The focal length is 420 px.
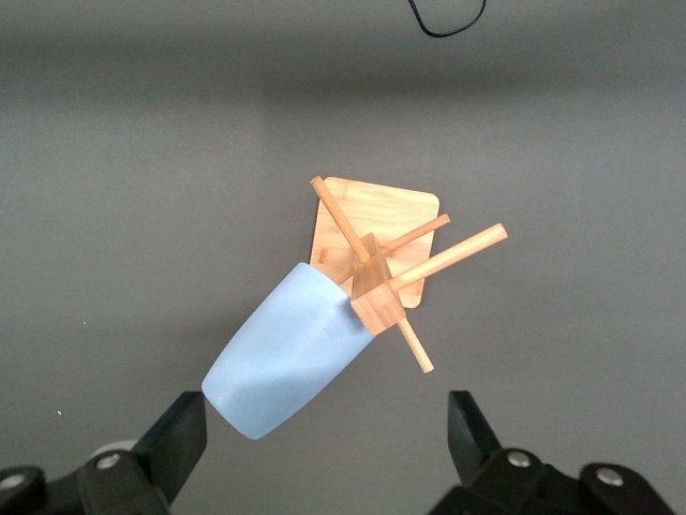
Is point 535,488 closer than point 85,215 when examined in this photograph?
Yes

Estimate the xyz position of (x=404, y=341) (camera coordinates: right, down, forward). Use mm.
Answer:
(85, 119, 601)

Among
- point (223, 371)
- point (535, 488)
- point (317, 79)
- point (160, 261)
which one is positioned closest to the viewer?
point (535, 488)

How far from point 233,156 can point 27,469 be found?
0.52m

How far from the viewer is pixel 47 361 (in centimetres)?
62.3

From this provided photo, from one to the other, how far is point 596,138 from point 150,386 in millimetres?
728

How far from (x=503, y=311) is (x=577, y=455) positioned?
25.1 centimetres

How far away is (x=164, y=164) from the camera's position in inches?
22.78

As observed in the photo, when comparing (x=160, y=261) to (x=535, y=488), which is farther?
(x=160, y=261)

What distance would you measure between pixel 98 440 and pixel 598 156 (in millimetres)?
843

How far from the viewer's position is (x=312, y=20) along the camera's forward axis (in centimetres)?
54.7

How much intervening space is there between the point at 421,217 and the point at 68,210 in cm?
50.4

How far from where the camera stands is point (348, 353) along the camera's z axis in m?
0.28

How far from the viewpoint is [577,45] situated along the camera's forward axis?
53.9cm

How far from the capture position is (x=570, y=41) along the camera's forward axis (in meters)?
0.54

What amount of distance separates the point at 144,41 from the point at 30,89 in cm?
17.5

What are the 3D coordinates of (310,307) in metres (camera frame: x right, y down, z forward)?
(-0.023, 0.031, 0.266)

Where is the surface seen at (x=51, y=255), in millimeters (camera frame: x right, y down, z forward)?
(-430, -5, 601)

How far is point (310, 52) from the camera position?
0.55m

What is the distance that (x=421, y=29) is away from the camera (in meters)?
0.54

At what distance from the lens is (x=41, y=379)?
627 millimetres

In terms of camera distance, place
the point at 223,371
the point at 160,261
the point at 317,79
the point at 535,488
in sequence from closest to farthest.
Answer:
the point at 535,488
the point at 223,371
the point at 317,79
the point at 160,261

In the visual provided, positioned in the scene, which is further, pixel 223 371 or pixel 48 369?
pixel 48 369
